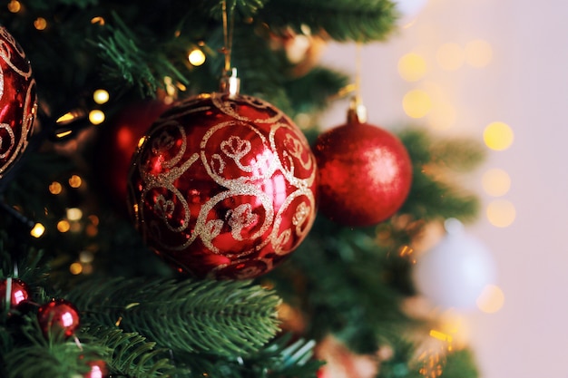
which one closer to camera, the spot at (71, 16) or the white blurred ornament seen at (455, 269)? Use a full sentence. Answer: Between the spot at (71, 16) and the white blurred ornament seen at (455, 269), the one more in the foreground is the spot at (71, 16).
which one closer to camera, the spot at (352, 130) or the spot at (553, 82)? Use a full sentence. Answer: Between the spot at (352, 130) and the spot at (553, 82), the one more in the foreground is the spot at (352, 130).
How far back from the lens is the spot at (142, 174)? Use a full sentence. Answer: Looking through the camera, the spot at (142, 174) is about 36.1 centimeters away.
